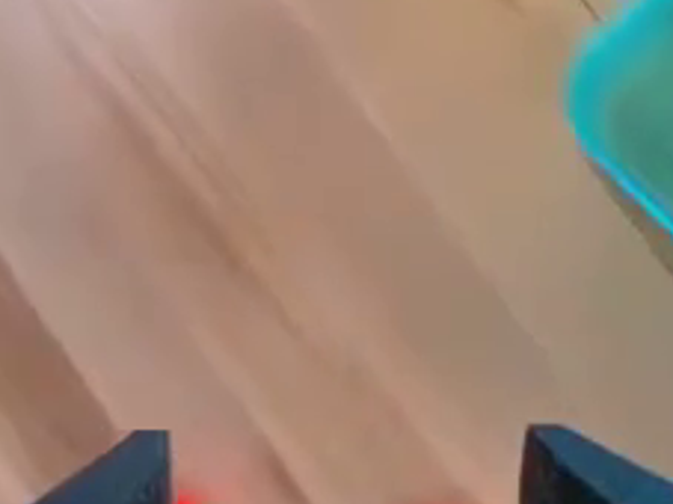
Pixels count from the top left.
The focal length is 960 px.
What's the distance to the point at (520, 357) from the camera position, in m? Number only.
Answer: 0.31
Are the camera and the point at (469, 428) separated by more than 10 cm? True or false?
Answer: true
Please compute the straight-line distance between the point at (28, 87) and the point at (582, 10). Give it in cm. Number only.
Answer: 19
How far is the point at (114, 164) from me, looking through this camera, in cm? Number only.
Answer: 33
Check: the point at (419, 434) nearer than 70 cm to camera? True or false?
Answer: true
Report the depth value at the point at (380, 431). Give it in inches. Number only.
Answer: 12
